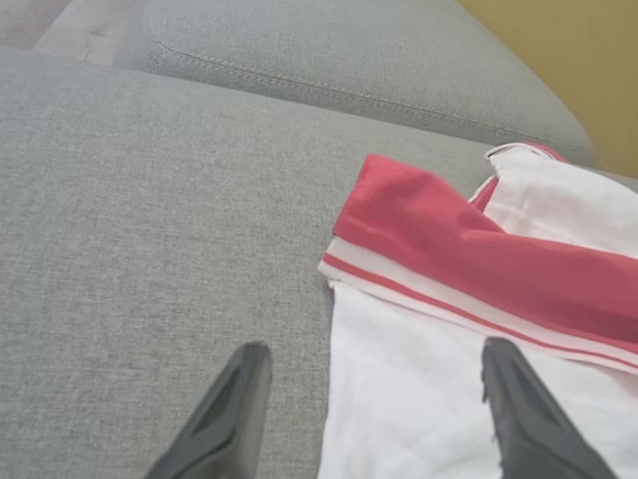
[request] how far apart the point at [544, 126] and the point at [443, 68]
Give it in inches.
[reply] It comes to 5.3 in.
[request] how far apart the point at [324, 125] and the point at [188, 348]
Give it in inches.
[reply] It comes to 8.6 in.
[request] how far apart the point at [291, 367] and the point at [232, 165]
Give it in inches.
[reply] It comes to 5.1 in.
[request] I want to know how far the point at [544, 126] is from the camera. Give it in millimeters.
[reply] Its depth is about 624 mm.
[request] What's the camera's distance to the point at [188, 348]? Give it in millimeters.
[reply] I'd say 175 mm.
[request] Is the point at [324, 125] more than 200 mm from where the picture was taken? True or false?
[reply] True.
